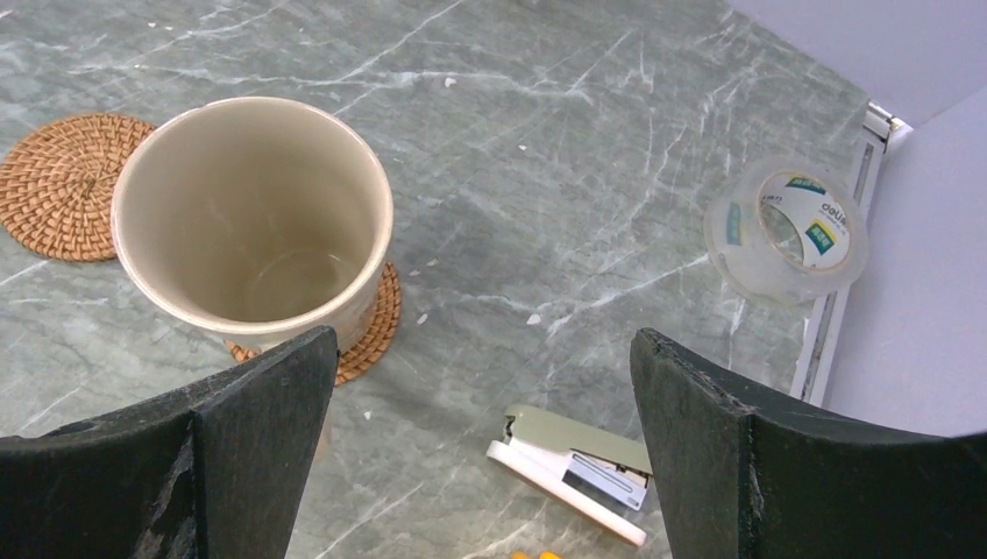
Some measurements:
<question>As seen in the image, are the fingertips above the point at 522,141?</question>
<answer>No.</answer>
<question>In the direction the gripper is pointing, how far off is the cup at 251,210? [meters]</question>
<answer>0.099 meters.</answer>
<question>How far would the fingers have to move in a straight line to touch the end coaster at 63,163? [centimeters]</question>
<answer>31.2 centimeters.</answer>
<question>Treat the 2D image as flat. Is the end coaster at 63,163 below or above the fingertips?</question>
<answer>Above.</answer>
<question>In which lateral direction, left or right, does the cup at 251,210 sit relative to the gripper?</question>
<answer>Left.</answer>
